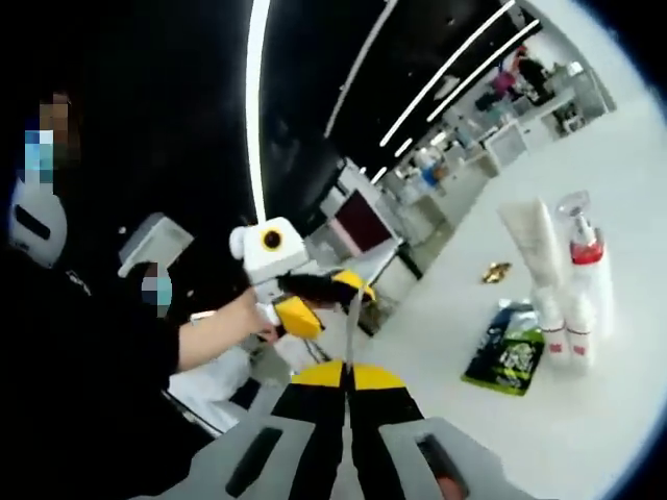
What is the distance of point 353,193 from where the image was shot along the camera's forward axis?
2.478 feet

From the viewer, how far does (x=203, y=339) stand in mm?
303

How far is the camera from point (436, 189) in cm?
267.7

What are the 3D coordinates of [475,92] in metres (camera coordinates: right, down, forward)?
(2.372, -3.131, 2.643)

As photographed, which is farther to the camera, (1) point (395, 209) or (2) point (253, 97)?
(1) point (395, 209)

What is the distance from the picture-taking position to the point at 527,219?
141mm

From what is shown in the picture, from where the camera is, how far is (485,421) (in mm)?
169

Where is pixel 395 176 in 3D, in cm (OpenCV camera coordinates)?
(100.8, -177.6, 430.5)

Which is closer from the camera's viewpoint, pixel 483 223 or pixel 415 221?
pixel 483 223

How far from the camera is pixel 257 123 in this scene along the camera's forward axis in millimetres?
1821

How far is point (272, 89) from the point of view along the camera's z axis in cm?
197.4

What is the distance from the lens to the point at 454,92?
2930 mm

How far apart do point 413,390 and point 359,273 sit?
0.55 metres

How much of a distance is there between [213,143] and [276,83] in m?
1.05

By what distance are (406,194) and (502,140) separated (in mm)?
2087

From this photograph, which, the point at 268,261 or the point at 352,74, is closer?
the point at 268,261

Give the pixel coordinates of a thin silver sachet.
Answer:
(352, 324)

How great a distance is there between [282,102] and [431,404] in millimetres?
3231
